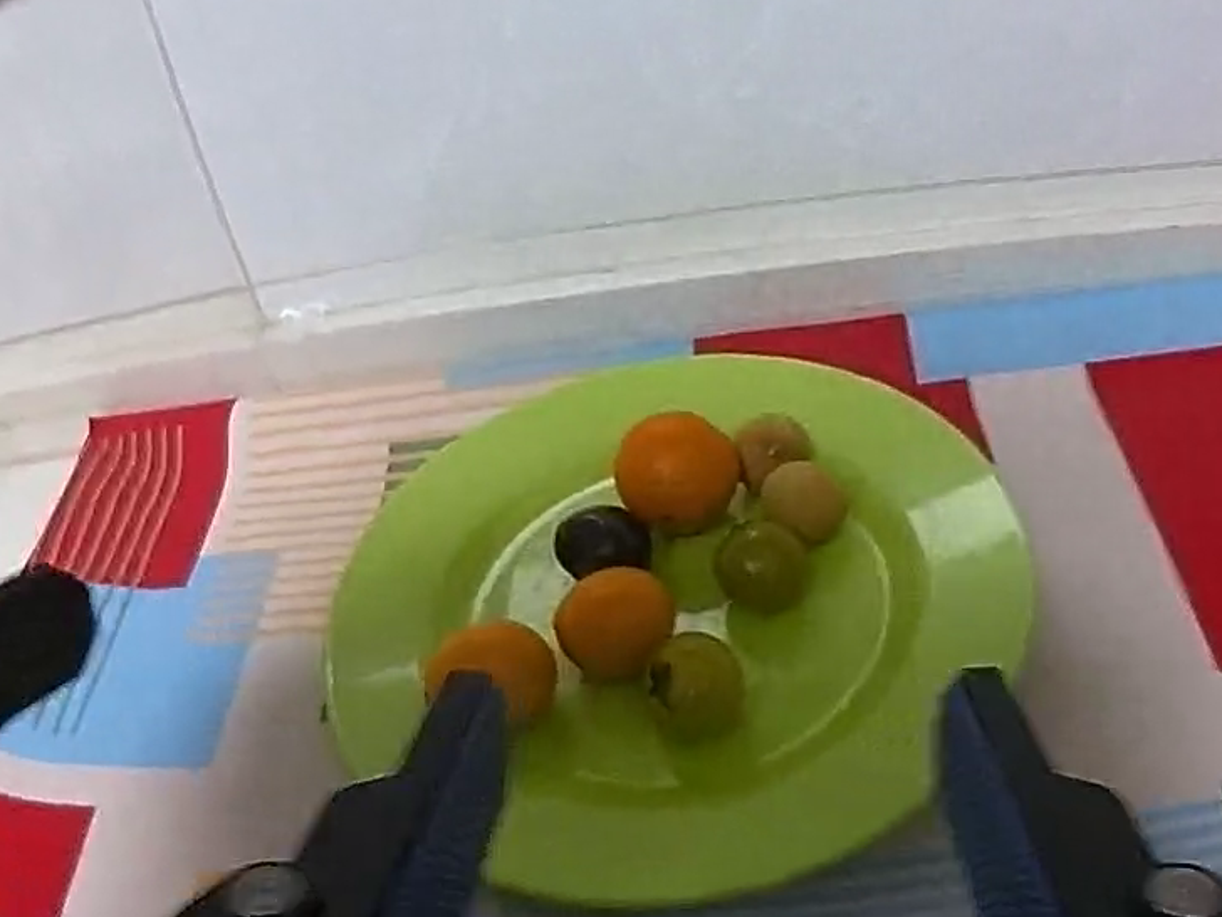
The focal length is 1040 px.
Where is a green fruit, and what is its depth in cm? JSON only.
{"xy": [692, 672], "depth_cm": 27.3}
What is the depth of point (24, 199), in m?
0.383
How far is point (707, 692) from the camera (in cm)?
27.2
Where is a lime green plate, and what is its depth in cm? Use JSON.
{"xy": [626, 817], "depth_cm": 25.9}
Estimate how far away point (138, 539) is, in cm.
38.4
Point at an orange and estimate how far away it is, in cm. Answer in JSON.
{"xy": [618, 620], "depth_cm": 29.2}
